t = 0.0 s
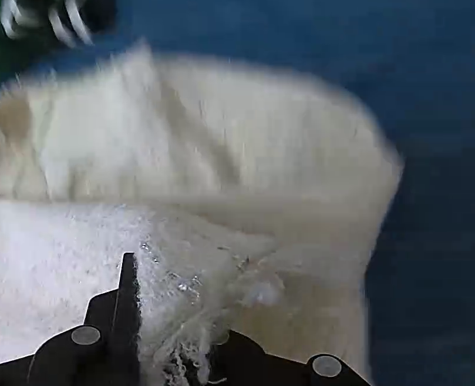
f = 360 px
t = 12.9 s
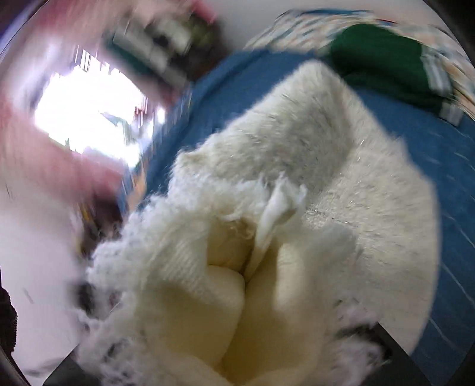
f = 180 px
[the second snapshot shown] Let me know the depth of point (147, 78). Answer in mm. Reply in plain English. Looks like 1272 mm.
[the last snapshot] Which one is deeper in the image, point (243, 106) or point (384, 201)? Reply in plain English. That would be point (243, 106).
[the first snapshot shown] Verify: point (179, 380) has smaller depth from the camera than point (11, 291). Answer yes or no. yes
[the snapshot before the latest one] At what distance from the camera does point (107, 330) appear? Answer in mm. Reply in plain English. Somewhere near 80 mm.
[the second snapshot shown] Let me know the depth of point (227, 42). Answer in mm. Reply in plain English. Maybe 1233 mm.
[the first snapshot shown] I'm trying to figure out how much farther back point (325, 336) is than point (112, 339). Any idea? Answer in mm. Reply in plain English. Close to 40 mm.
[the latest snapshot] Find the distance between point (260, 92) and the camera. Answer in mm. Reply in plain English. It's about 308 mm away.
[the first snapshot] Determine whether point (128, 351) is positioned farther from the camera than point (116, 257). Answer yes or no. no
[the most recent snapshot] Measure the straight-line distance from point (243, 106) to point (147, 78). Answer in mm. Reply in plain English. Approximately 1587 mm.
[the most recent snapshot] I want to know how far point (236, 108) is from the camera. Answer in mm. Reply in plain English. 325 mm.
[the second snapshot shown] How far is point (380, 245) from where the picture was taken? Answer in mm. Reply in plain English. 124 mm or so.
